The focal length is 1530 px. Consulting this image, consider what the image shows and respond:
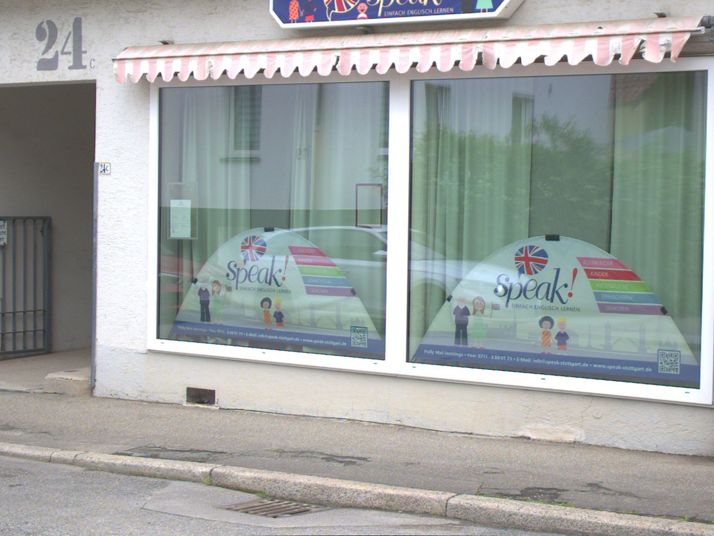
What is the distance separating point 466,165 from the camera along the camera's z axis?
1076 centimetres

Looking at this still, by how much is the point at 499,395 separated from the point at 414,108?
6.88 ft

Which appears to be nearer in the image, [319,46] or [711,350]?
[711,350]

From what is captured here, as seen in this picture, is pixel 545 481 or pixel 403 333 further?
pixel 403 333

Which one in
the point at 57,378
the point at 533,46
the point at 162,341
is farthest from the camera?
the point at 57,378

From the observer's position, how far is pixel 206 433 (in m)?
11.3

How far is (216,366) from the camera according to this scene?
1195 cm

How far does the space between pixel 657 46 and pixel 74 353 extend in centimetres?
832

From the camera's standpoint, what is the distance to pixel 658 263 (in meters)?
9.95

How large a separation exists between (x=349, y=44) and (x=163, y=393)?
3242 mm

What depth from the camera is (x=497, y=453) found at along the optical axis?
10.4 metres

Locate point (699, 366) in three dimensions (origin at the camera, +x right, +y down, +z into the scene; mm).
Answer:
(2186, 625, 9742)

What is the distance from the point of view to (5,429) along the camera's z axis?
11.7 meters

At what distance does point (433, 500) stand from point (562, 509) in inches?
29.7

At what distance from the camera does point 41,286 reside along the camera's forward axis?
15496 millimetres

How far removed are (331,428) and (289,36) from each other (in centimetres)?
287

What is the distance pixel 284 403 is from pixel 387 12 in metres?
3.02

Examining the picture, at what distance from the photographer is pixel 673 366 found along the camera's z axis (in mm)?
9789

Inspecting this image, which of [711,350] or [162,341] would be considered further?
[162,341]

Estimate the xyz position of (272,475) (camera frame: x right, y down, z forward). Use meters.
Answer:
(-0.53, 1.29, 9.58)

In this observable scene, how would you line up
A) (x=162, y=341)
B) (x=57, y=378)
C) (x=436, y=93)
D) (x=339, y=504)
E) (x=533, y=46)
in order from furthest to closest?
(x=57, y=378)
(x=162, y=341)
(x=436, y=93)
(x=533, y=46)
(x=339, y=504)

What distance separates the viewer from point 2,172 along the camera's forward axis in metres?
15.0

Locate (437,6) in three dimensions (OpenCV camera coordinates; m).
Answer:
(0.55, -1.77, 10.43)
